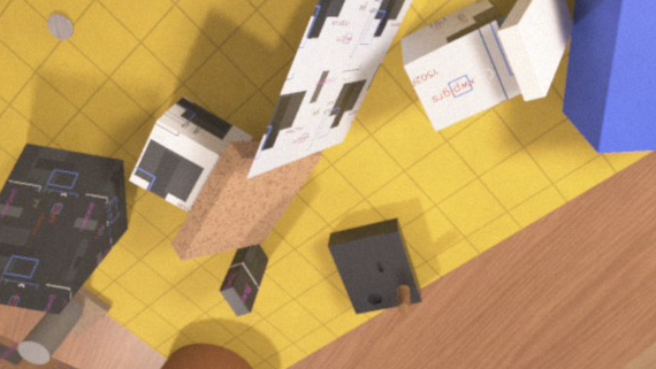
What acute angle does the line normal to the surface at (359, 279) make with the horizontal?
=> 90°
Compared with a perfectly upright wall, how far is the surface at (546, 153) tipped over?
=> 90°
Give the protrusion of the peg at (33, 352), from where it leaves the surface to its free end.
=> 2 inches
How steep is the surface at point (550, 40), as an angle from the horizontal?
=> 63°
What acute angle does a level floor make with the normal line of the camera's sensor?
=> 60°
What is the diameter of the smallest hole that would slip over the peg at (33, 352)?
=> 1 inch
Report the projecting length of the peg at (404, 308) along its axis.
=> 1 inch
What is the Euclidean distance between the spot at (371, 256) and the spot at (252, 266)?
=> 4 inches
